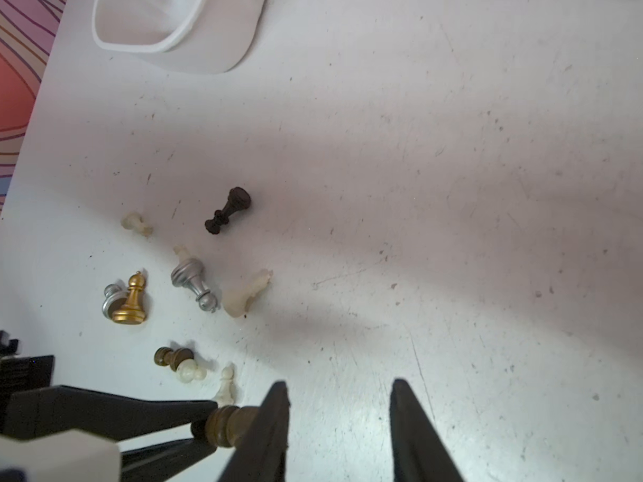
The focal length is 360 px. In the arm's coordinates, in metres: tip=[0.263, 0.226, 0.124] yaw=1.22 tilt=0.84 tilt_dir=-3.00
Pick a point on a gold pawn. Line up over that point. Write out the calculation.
Gold pawn: pixel (131, 301)
Where the gripper would land: (444, 346)
Offset right in the picture ≈ -0.266 m
Offset up in the picture ≈ 0.018 m
Picture right, in the arm's axes = (cos(yaw), sin(yaw)) = (cos(1.22), sin(1.22)) = (0.344, 0.939)
Picture up, in the arm's axes = (-sin(yaw), cos(yaw)) = (-0.939, 0.344)
Move = offset right × picture right + offset up × picture up = -0.266 × (0.344, 0.939) + 0.018 × (-0.939, 0.344) = (-0.108, -0.244) m
Target = tip + move = (0.263, 0.226) + (-0.108, -0.244) = (0.155, -0.018) m
Length of the move = √((-0.108)² + (-0.244)²) = 0.267 m
Lined up before the move (within 0.02 m)? 0.267 ≥ 0.02, so no
